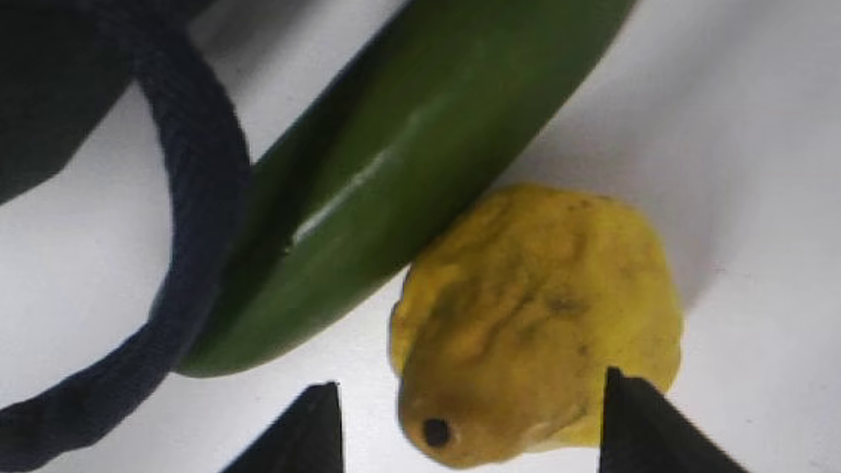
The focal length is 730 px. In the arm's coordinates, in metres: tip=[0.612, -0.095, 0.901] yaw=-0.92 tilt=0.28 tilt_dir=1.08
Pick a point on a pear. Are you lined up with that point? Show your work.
Pear: at (544, 325)
Spot straight below the gripper: (481, 395)
Error right in the image: about 0.011 m
Error up in the image: about 0.012 m
Image right, in the arm's axes = (cos(yaw), sin(yaw)) = (cos(-0.92), sin(-0.92)) = (0.606, -0.796)
Image up, in the arm's axes = (-sin(yaw), cos(yaw)) = (0.796, 0.606)
Move = error right * image right + error up * image up = 0.011 * (0.606, -0.796) + 0.012 * (0.796, 0.606) = (0.016, -0.001) m
Goal = tip + move = (0.612, -0.095) + (0.016, -0.001) = (0.628, -0.096) m
Distance to move = sqrt(0.016^2 + (-0.001)^2) = 0.016 m
Lined up (within 0.02 m)? 0.016 < 0.02, so yes
